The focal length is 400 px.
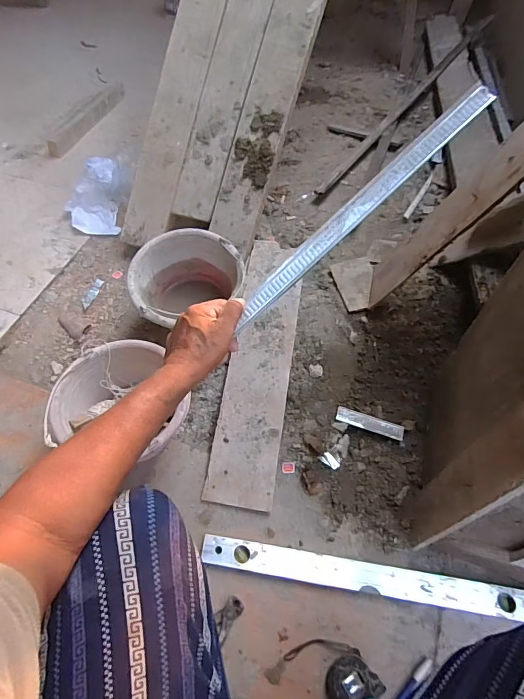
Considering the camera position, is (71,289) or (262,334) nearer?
(262,334)

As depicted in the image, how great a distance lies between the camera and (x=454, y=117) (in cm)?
52.5

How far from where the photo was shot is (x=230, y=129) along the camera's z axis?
100.4 cm

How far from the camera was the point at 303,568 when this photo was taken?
2.326 ft

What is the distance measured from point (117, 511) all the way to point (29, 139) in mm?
1564

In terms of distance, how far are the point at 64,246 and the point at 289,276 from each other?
842 mm

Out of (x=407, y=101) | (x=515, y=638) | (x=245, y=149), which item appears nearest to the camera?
(x=515, y=638)

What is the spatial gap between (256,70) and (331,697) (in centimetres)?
127.0

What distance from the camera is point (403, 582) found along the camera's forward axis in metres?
0.712

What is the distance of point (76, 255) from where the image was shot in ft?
3.590

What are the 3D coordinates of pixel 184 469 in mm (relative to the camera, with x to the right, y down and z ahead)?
(-161, 248, 815)

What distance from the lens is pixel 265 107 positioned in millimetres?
988

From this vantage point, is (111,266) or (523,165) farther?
(111,266)

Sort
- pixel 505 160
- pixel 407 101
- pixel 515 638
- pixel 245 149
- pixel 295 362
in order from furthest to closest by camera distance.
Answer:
pixel 407 101, pixel 245 149, pixel 295 362, pixel 505 160, pixel 515 638

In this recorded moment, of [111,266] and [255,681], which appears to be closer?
[255,681]

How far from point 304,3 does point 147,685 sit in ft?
4.188

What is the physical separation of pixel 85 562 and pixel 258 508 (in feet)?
1.479

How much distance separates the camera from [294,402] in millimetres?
864

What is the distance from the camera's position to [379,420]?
846mm

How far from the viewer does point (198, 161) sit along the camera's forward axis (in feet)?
3.346

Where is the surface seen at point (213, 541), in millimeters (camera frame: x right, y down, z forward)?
(-92, 352, 729)

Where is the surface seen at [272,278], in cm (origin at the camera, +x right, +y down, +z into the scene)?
(1.2, -9.5, 54.5)

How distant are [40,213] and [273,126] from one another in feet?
2.391
